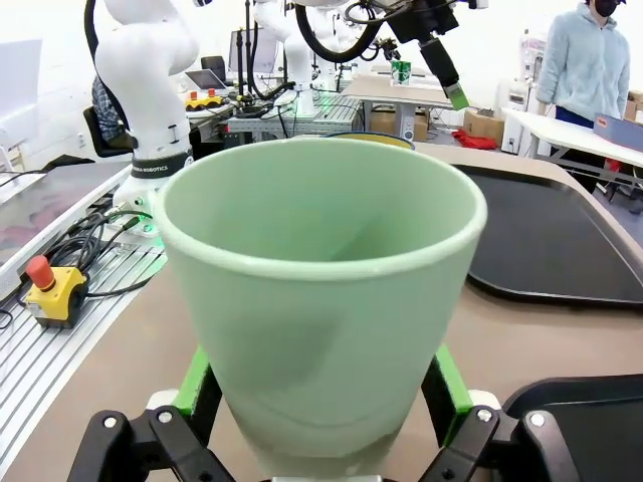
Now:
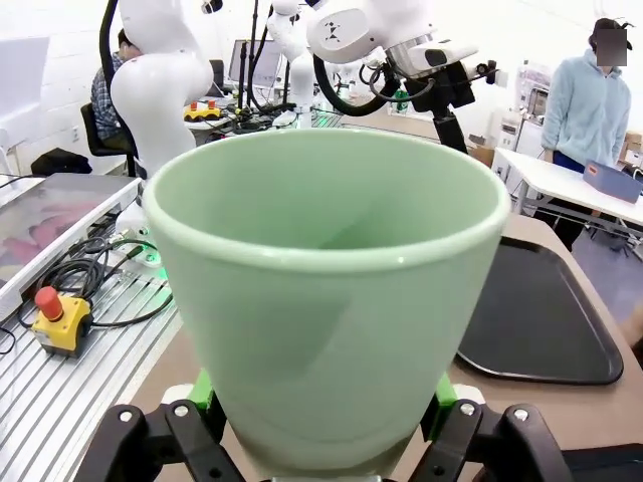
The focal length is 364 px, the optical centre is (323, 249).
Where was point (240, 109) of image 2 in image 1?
[241, 96]
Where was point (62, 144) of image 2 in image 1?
[69, 150]
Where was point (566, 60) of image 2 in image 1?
[559, 16]
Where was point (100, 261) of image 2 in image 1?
[96, 234]
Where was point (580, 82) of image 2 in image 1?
[575, 35]
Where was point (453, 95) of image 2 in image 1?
[435, 22]
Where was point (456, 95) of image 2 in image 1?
[438, 22]
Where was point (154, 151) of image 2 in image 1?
[144, 119]
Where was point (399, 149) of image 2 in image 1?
moved
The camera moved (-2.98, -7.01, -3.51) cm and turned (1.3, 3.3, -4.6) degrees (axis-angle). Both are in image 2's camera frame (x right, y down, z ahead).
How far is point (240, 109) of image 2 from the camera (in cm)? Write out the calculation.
Same point in image 1: (241, 96)
Lens distortion: too large to triangulate
Depth ≈ 194.7 cm
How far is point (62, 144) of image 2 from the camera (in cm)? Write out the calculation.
Same point in image 1: (69, 150)
Lens distortion: too large to triangulate
Depth ≈ 230.8 cm
